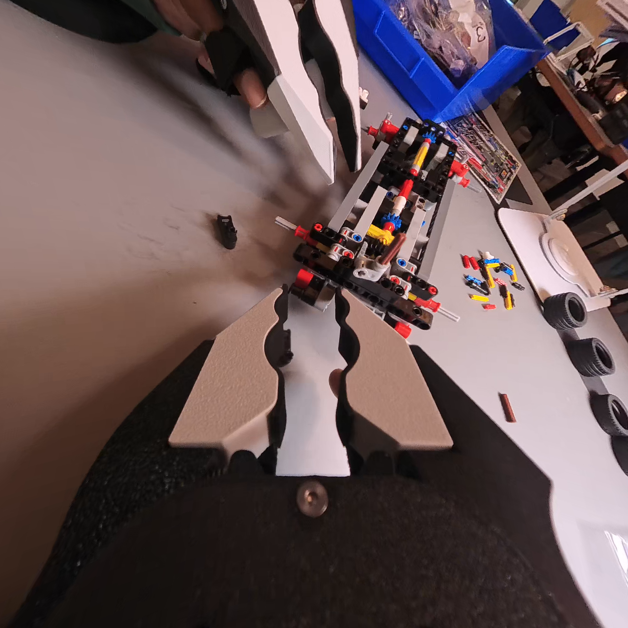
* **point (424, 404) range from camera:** 72 millimetres
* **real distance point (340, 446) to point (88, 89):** 283 millimetres
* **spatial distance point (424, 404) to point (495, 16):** 713 millimetres
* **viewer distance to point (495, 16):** 452 millimetres
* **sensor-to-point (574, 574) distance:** 198 millimetres
